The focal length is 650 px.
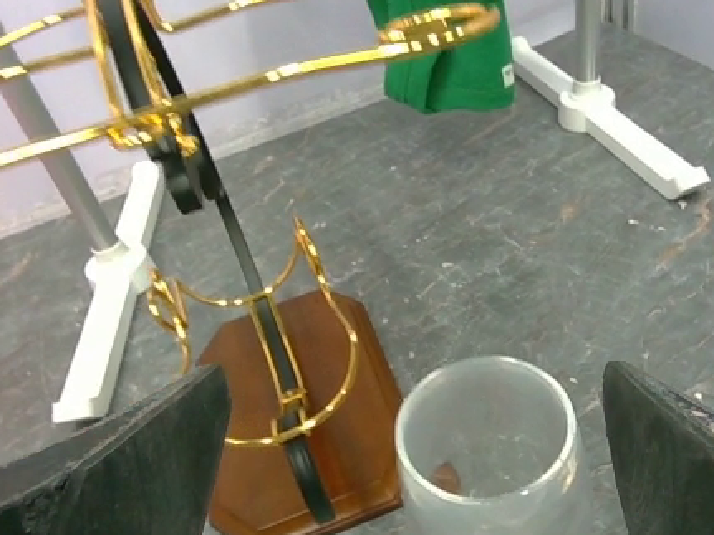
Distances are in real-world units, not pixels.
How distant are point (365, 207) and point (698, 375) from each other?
34.5 centimetres

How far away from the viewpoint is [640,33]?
2.743ft

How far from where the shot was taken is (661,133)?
2.005ft

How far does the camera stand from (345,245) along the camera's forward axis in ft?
1.96

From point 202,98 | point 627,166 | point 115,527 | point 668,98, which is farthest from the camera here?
point 668,98

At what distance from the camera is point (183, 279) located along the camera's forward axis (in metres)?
0.62

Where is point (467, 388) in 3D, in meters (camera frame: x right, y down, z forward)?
(0.040, 0.043, 0.226)

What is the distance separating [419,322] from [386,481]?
147 mm

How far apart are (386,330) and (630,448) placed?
1.246 ft

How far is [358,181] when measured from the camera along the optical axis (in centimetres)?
67.8

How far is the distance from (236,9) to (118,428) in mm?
256

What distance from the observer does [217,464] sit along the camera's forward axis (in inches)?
5.66

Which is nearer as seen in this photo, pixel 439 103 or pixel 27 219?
pixel 439 103

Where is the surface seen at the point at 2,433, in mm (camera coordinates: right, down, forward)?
(-274, 129, 524)

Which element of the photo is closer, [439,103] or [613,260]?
[613,260]

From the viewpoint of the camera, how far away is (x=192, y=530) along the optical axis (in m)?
0.13

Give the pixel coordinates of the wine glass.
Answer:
(489, 477)

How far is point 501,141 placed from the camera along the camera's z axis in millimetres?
669
